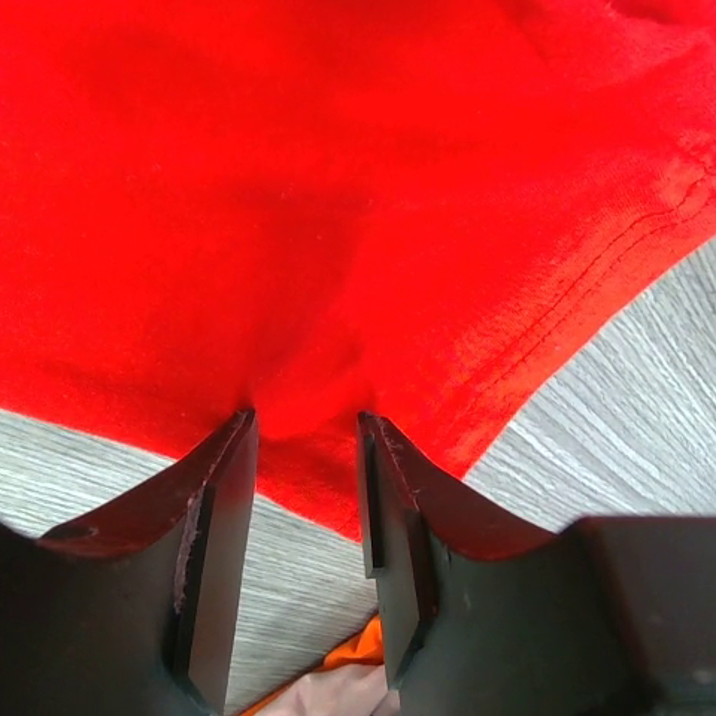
Suppose I mirror this picture across its vertical axis. Would the red cloth near (x=129, y=220) then appear on the right or left?
right
Does the right half of the photo contain less or more of the red cloth near (x=129, y=220) than the left half?
less
